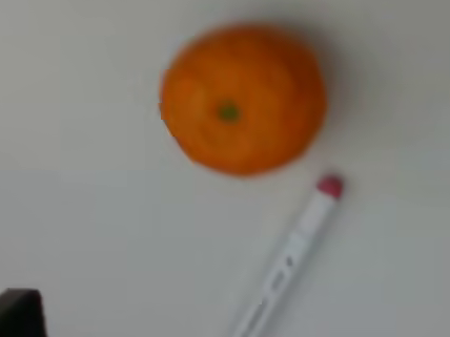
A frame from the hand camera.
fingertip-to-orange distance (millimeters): 145
